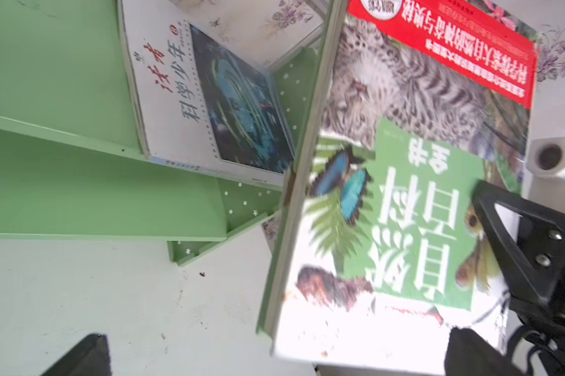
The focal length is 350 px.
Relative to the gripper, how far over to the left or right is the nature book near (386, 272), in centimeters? 6.7 to the right
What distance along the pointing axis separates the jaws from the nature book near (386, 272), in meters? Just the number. 0.106
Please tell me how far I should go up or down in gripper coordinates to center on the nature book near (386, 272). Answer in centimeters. 8.0 down
